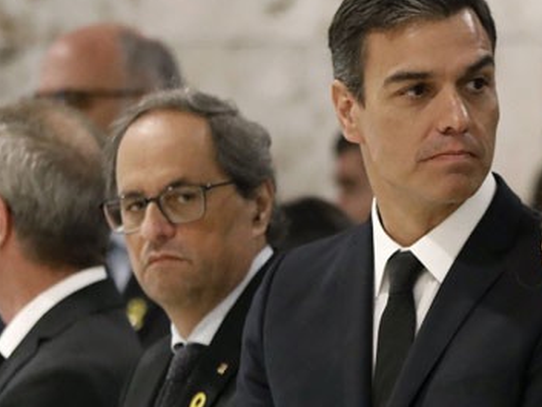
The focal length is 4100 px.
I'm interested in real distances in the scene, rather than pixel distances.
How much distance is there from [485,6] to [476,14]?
47mm

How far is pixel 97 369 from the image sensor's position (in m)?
9.42

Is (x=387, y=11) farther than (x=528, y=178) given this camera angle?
No

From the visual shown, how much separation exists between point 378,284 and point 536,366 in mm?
666

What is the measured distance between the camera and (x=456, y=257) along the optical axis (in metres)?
7.70

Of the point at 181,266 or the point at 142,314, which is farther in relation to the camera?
the point at 142,314

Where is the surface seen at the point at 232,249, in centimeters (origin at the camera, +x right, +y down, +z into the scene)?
(-9, 10, 914)

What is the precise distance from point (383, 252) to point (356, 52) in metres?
0.42

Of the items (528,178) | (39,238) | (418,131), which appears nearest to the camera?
(418,131)

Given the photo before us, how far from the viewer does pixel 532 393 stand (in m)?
7.23

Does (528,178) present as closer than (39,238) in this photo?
No

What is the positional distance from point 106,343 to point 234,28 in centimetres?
642

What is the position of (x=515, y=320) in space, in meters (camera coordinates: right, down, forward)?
(0.44, 0.21, 7.39)

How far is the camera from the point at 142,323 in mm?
11189

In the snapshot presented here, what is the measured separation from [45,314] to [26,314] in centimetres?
10

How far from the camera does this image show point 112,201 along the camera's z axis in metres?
9.35

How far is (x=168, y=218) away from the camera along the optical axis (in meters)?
9.06

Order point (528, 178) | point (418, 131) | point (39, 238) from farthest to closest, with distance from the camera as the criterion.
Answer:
point (528, 178)
point (39, 238)
point (418, 131)

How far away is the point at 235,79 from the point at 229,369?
23.8ft

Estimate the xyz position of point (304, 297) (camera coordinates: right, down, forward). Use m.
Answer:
(0.07, 0.18, 8.07)

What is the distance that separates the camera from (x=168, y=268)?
8.97 m

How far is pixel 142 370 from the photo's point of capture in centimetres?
920

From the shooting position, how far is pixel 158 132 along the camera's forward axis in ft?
30.3
